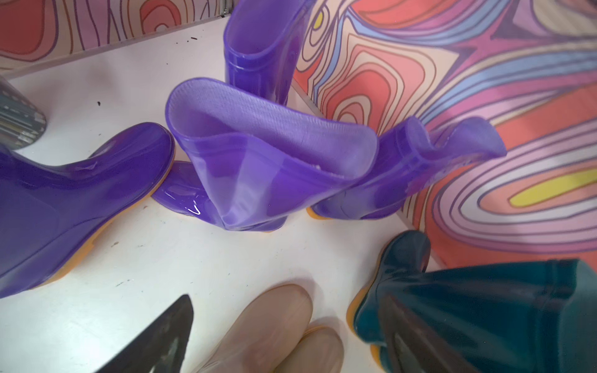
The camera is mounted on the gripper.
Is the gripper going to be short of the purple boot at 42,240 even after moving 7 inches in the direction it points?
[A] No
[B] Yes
A

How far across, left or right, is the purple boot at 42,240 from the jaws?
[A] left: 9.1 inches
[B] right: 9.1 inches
A

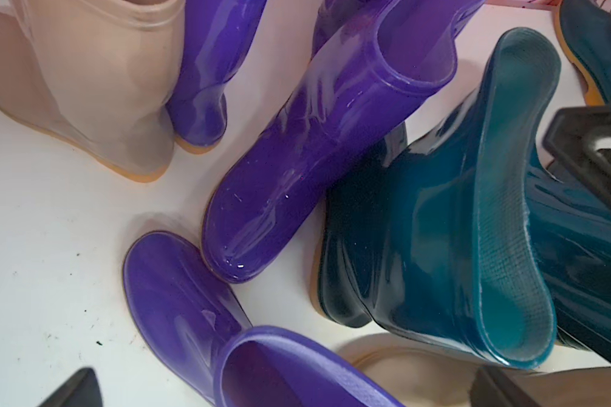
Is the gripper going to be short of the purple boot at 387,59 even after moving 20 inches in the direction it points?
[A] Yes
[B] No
B

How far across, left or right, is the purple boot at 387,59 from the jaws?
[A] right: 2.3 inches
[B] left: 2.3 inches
A

